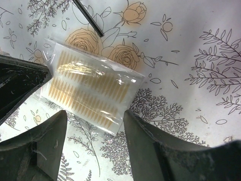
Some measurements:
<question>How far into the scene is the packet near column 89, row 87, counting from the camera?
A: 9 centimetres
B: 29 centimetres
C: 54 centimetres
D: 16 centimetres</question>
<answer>D</answer>
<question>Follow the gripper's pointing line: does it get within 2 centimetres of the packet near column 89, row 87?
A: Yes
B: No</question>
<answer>A</answer>
